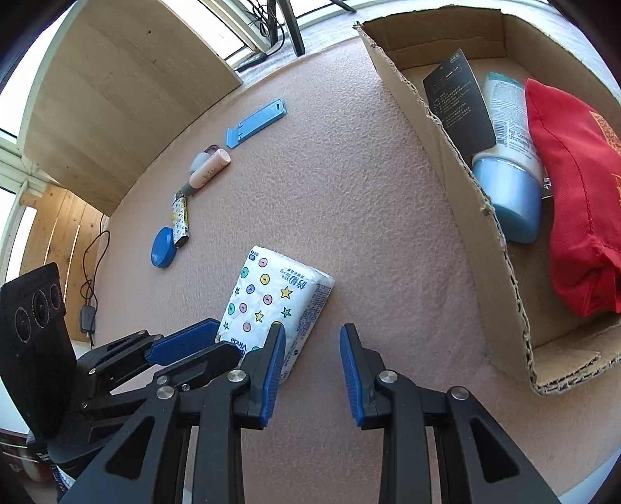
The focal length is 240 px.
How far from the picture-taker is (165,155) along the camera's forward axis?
0.364 m

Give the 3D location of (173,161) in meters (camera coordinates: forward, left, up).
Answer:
(0.326, 0.233, 0.181)

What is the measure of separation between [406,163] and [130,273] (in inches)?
16.00

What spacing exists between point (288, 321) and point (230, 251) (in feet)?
0.337

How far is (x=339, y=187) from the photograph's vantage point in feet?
0.528

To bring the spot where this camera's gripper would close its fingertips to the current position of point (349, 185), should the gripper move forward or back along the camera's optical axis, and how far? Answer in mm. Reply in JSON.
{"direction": "forward", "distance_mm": 28}

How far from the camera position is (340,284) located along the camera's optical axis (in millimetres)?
144

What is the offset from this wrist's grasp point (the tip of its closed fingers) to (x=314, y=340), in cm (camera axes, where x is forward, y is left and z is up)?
(1.4, -0.1, -0.8)

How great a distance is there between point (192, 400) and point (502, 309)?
11.2cm

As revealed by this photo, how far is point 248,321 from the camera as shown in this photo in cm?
12.7

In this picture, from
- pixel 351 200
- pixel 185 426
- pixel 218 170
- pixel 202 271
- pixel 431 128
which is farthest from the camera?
pixel 218 170

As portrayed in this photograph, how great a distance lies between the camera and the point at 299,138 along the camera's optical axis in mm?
192

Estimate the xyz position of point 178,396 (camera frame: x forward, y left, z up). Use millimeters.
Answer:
(62, 44, -42)

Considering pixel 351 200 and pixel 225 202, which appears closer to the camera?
pixel 351 200

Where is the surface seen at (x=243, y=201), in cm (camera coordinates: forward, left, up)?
(20.4, 6.1, 6.2)

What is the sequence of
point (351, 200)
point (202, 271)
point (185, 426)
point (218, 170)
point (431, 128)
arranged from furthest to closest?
point (218, 170)
point (202, 271)
point (351, 200)
point (431, 128)
point (185, 426)

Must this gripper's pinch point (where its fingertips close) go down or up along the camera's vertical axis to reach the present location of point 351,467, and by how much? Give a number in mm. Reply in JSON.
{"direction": "down", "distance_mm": 88}

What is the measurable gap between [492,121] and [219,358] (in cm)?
20.5

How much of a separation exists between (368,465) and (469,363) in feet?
0.277

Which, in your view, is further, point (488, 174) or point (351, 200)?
point (351, 200)

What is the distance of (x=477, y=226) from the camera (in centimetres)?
7.3

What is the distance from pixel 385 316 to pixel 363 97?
0.187 meters

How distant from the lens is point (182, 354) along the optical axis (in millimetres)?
139

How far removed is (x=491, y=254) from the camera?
64 mm

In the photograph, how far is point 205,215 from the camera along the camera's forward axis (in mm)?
230

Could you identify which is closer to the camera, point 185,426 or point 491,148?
point 185,426

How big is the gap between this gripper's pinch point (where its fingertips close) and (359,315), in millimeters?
29
